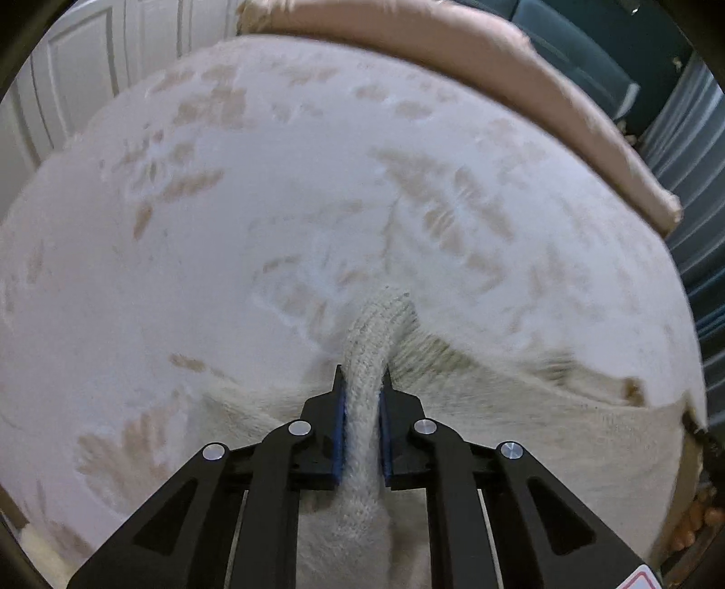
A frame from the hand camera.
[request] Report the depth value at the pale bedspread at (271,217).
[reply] Roughly 16.3 cm
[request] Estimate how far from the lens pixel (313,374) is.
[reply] Roughly 13.0 cm
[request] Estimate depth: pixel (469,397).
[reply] Roughly 13.7 cm
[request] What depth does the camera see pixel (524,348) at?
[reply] Roughly 17.1 cm
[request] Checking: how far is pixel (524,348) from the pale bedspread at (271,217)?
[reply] Roughly 19.1 cm
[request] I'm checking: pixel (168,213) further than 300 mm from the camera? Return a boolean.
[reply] False
